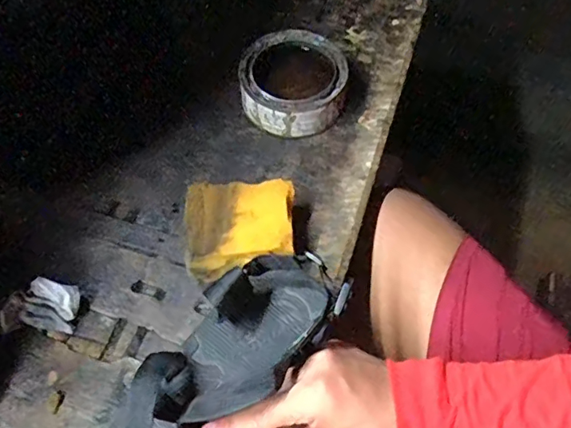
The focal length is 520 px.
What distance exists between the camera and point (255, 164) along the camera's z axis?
493 mm

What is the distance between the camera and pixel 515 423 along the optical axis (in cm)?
32.3

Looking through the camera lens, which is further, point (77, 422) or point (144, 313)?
point (144, 313)

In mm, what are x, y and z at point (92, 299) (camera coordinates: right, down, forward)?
(-159, 70, 430)

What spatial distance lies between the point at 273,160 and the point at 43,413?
28.0 centimetres

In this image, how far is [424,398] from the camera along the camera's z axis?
1.127ft

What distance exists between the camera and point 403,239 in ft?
1.57

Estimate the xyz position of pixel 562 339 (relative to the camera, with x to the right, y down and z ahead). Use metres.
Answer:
(0.234, 0.106, 0.440)

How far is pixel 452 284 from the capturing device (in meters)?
0.46

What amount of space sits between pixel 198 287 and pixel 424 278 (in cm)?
19.8

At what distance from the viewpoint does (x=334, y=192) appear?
477mm

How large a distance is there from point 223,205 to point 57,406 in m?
0.20

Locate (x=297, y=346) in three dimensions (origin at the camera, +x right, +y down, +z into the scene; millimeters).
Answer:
(8, 85, 337)

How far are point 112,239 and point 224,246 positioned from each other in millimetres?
113

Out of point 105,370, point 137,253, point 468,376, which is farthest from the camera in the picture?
point 137,253

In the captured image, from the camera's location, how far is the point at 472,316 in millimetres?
444

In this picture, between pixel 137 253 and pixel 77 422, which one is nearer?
pixel 77 422

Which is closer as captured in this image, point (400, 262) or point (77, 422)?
point (77, 422)

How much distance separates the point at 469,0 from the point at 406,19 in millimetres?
66

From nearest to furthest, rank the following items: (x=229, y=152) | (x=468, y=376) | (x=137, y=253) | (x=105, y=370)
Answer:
(x=468, y=376), (x=105, y=370), (x=137, y=253), (x=229, y=152)

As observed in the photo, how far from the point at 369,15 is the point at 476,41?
4.77 inches

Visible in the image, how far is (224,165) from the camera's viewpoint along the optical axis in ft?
1.62

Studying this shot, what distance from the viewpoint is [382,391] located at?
1.142 feet
